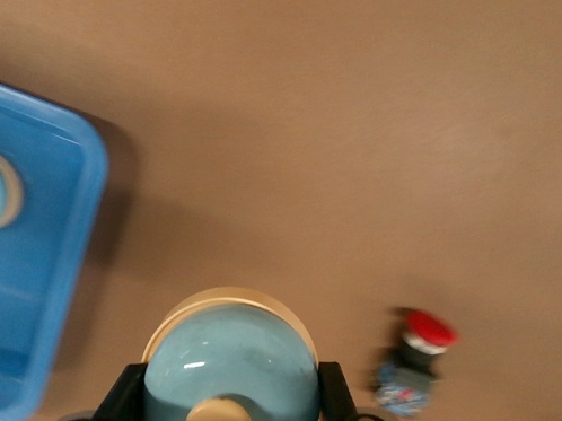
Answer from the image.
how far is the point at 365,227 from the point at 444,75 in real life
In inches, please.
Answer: 4.8
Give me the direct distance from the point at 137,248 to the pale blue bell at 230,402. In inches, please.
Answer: 9.6
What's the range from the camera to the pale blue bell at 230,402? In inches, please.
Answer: 4.6
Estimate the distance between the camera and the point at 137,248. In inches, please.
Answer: 13.3
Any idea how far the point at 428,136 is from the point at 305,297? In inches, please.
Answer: 6.0
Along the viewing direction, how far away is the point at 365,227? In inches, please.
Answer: 13.3
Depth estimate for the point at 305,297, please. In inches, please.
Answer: 13.7
